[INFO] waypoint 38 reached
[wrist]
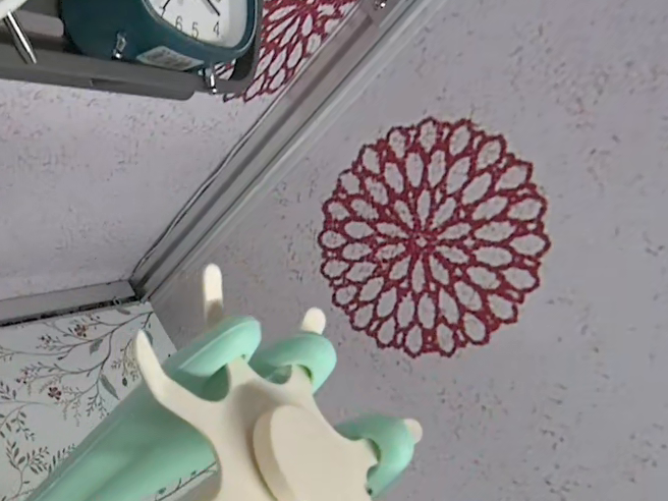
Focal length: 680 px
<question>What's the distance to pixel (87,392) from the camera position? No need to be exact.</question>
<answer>about 63 cm</answer>
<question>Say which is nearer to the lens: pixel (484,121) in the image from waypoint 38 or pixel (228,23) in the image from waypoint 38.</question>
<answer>pixel (228,23) in the image from waypoint 38</answer>
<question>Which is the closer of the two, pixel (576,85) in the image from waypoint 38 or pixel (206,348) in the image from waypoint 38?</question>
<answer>pixel (206,348) in the image from waypoint 38</answer>
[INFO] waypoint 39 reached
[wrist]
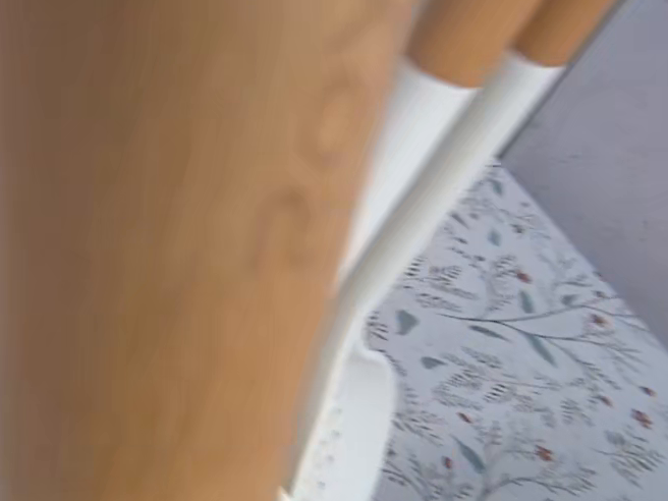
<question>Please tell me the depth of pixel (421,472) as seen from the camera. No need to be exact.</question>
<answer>about 48 cm</answer>
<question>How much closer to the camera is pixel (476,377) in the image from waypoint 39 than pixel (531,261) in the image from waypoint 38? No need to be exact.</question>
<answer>10 cm</answer>
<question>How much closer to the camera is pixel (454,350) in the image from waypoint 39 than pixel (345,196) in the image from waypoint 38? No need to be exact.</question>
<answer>16 cm</answer>
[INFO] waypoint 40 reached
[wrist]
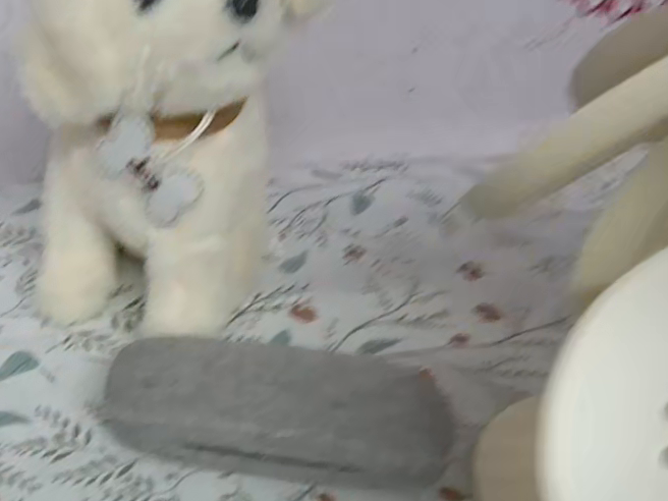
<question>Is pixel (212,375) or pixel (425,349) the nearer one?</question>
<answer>pixel (212,375)</answer>
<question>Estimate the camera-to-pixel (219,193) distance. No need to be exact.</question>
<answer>about 35 cm</answer>
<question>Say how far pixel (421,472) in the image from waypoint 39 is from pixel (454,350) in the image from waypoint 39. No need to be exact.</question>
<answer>about 13 cm</answer>
